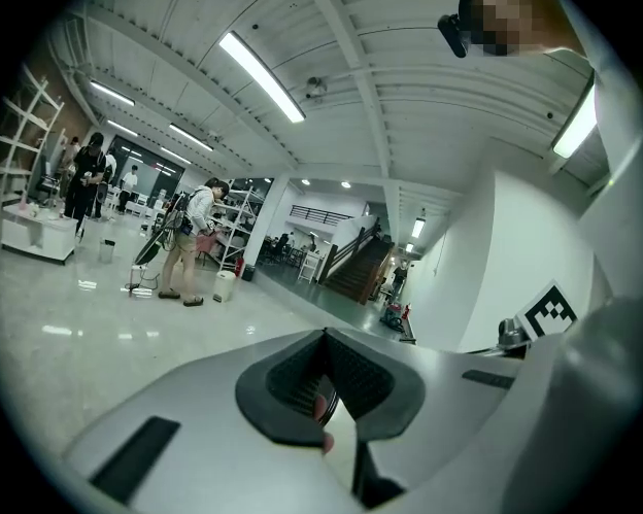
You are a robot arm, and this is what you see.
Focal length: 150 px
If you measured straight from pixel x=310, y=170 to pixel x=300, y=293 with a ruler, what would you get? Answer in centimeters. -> 245 centimeters
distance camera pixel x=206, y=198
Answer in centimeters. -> 131 centimeters
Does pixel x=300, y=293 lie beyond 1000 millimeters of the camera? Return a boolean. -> True
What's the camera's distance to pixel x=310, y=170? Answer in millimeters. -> 2931 millimeters
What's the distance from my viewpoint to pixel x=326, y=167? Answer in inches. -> 109 inches
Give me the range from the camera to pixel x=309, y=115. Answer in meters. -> 1.70 meters
